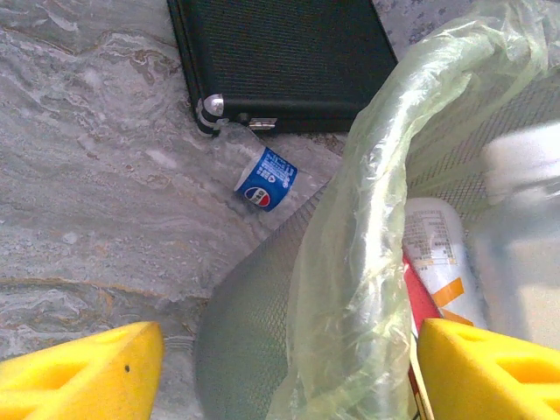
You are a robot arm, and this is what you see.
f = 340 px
1. sideways move needed to align with the blue-labelled bottle located at (262, 179)?
[A] 2.5 cm to the left
[B] 2.5 cm to the right
[A]
2. Distance from the jaw tips to the blue-labelled bottle located at (262, 179) along the approach axis?
[A] 12.4 cm
[B] 24.8 cm
[B]
